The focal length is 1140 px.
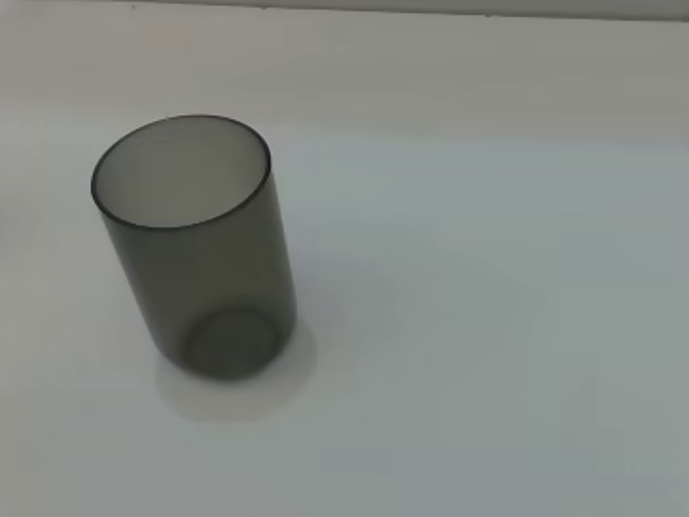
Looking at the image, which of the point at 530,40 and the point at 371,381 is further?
the point at 530,40

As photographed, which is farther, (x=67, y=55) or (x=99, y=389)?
(x=67, y=55)

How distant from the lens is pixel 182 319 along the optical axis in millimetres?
453

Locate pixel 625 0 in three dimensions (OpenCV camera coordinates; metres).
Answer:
(0.158, -0.145, 0.644)

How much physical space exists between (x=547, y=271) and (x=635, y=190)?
0.071 metres

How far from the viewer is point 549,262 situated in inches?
20.41

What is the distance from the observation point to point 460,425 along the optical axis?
456 millimetres

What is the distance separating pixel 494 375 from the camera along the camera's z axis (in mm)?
473

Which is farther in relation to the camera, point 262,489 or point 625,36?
point 625,36

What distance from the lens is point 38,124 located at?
2.124 ft

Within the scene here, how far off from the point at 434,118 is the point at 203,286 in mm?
213

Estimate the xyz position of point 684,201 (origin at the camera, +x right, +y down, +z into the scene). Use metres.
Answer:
(0.162, -0.027, 0.537)

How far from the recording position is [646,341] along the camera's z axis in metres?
0.476

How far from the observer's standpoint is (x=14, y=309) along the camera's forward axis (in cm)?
54.1

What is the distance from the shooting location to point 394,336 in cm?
49.6

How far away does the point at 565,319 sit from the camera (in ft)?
1.610

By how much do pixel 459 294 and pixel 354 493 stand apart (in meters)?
0.114

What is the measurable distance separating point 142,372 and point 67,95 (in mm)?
224

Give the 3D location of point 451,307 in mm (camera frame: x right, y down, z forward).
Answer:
(47, 22, 505)

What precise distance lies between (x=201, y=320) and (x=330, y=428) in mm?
68

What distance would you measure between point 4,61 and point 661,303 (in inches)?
16.42
